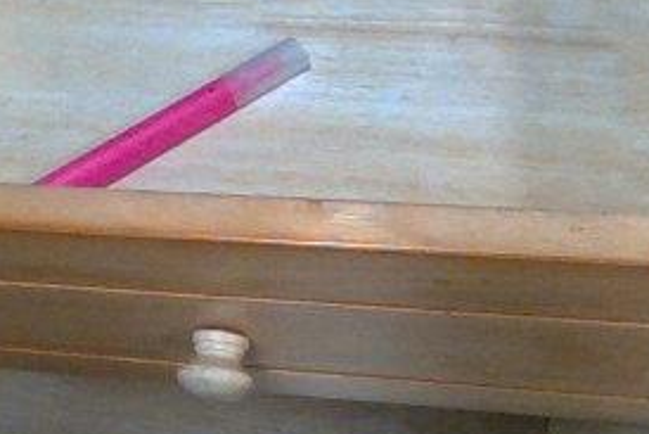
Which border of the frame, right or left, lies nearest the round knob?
left
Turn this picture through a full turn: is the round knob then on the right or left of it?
left
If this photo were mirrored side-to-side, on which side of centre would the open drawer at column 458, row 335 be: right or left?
left
